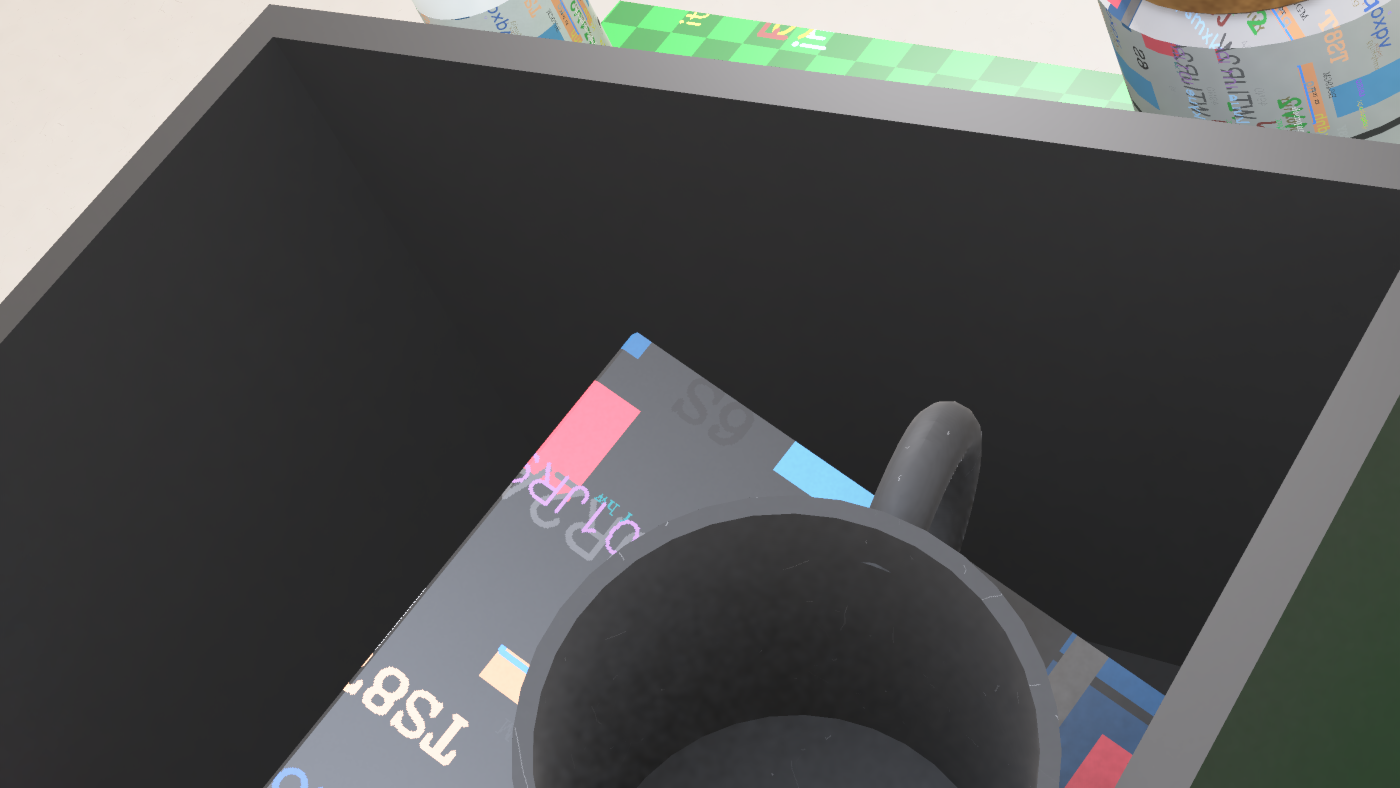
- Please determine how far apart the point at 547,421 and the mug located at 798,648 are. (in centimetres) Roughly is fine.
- 25 centimetres
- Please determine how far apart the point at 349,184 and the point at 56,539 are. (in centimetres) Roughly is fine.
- 11 centimetres
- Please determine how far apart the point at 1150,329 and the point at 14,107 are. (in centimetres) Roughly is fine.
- 215 centimetres
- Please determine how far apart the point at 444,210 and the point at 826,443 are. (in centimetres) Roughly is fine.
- 11 centimetres
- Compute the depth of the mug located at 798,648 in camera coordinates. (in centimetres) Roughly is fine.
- 41 centimetres
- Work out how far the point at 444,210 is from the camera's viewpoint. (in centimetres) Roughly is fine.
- 59 centimetres
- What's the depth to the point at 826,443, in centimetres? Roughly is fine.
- 58 centimetres
